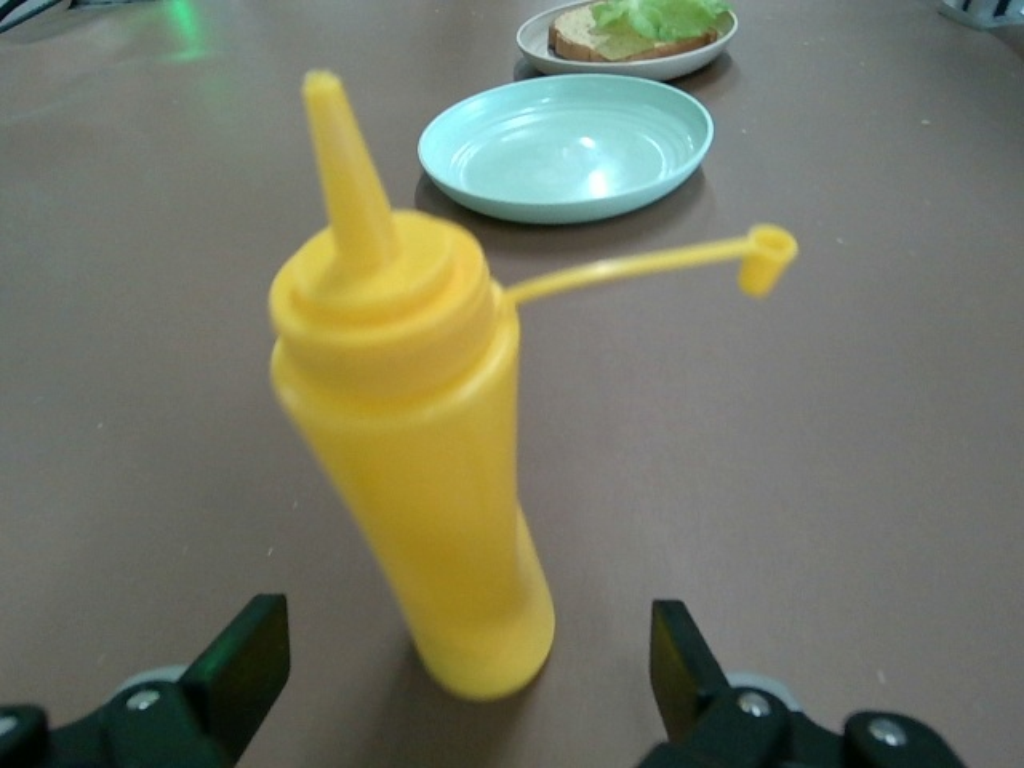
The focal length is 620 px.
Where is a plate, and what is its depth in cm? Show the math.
Pixel: (567, 148)
Edge pixels: (422, 166), (713, 132)
Apparent size = √((713 − 422)² + (166 − 132)²) = 293 px
Actual size ≈ 19.5 cm
Distance = focal length × actual size / apparent size = 620 × 19.5 / 293 = 41.3 cm
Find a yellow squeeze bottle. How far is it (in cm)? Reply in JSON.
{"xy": [396, 351], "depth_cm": 9.1}
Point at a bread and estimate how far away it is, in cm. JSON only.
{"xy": [573, 39], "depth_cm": 56.5}
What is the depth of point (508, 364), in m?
0.104
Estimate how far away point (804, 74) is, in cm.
50.9
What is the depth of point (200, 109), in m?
0.580
